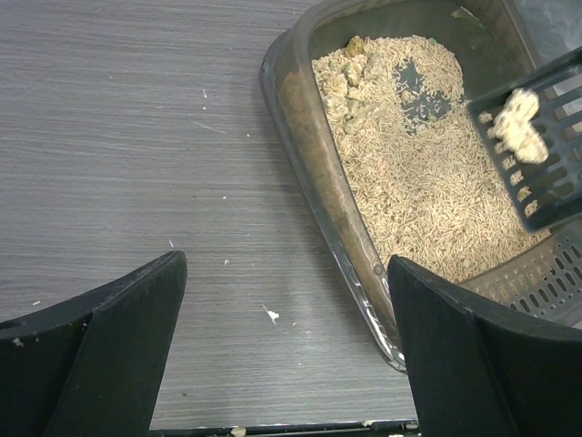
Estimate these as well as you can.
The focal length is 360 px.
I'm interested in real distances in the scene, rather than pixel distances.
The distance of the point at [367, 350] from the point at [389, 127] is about 23.1 cm.
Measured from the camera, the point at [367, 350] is 34.6 cm away.
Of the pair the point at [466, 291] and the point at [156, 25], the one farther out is the point at [156, 25].
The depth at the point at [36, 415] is 6.6 cm.
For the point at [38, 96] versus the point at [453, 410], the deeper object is the point at [38, 96].
